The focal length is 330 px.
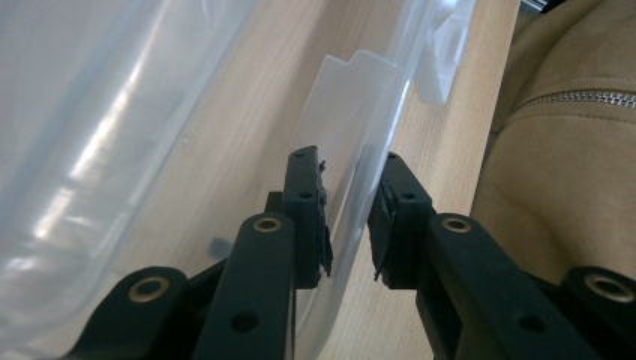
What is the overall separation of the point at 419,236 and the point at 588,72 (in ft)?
0.579

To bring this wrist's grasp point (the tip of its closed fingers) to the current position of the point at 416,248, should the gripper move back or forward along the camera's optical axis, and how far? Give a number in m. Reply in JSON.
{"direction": "back", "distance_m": 0.027}

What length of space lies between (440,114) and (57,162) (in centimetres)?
21.3

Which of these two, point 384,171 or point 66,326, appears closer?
point 384,171

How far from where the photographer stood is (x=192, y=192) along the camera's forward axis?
0.168 meters

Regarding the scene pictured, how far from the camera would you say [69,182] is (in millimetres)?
157

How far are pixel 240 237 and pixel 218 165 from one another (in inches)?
4.35

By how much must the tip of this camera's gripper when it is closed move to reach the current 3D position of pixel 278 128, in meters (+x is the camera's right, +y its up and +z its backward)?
(-0.027, 0.025, -0.075)

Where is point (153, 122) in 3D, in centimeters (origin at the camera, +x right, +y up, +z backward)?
(-8.6, 3.0, -16.9)

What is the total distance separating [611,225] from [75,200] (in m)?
0.255

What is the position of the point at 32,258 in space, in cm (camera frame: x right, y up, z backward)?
(-13.2, -3.6, -14.9)

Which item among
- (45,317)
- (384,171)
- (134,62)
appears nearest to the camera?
(384,171)

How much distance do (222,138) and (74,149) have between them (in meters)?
0.071

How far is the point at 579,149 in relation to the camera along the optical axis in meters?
0.168

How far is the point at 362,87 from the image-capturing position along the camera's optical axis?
3.55 inches

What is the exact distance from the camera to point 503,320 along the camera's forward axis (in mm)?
49

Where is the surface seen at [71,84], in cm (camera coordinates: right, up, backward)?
(-12.6, 4.9, -16.4)

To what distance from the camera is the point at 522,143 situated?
0.192m

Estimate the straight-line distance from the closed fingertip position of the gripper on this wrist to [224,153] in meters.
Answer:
0.087

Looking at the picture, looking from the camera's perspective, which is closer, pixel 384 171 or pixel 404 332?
pixel 384 171

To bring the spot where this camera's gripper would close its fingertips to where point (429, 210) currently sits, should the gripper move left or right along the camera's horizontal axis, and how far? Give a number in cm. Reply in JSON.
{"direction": "right", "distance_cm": 2.2}

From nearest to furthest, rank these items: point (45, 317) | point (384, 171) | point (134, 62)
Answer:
point (384, 171) < point (45, 317) < point (134, 62)

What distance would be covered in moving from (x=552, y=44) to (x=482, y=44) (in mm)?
59

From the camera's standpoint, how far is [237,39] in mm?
187

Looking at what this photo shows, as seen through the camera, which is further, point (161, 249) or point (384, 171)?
point (161, 249)

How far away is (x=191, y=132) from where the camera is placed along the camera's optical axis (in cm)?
17.2

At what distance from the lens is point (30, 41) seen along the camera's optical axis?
164mm
